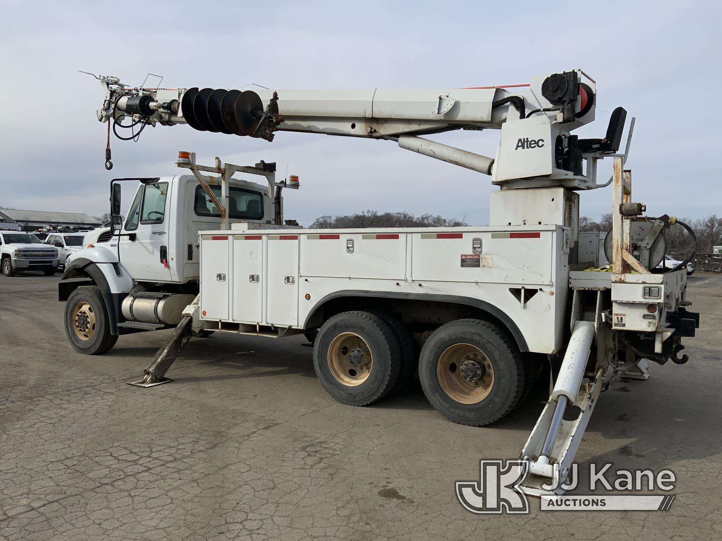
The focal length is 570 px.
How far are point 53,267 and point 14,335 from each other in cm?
1629

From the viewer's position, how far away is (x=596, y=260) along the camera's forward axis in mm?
6305

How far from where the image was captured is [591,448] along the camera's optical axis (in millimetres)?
5023

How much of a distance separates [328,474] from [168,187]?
509 centimetres

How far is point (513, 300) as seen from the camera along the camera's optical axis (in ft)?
17.3

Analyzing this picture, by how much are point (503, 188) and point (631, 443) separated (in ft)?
9.12

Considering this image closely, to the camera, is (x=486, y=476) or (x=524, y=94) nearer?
(x=486, y=476)

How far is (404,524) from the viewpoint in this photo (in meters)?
3.64

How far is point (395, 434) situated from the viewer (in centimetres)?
538

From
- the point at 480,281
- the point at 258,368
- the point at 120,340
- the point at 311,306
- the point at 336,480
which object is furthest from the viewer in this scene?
the point at 120,340

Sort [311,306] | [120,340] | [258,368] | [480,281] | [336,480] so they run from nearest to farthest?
[336,480] → [480,281] → [311,306] → [258,368] → [120,340]

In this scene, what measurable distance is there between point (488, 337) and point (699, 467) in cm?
196

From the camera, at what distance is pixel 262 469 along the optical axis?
4.48 metres

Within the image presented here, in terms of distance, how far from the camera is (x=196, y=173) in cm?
745

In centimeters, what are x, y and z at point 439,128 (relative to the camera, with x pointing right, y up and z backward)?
(95, 172, -688)

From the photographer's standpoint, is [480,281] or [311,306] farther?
[311,306]

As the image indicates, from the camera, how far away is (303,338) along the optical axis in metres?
10.8

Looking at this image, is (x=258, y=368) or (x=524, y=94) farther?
(x=258, y=368)

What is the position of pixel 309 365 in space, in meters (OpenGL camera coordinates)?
(-0.75, -1.39, -8.31)

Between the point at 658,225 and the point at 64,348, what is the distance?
28.8 ft

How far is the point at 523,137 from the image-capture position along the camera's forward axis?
5863 millimetres

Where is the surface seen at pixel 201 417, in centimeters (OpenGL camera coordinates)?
(-163, -150, -580)

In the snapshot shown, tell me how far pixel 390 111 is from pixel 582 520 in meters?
4.94
